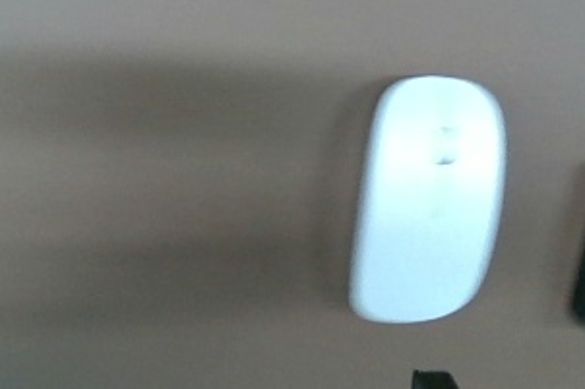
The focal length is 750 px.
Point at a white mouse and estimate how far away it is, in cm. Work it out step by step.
Pixel: (432, 180)
Edges: (413, 322), (448, 77)
Size in the image = √((448 - 413)² + (322 - 77)²) = 247 px
True size ≈ 11.0 cm
Distance from the camera = focal length × true size / size in the image = 750 × 11.0 / 247 = 33.4 cm
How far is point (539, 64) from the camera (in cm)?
33.5
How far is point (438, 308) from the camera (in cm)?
33.2
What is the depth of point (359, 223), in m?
0.33
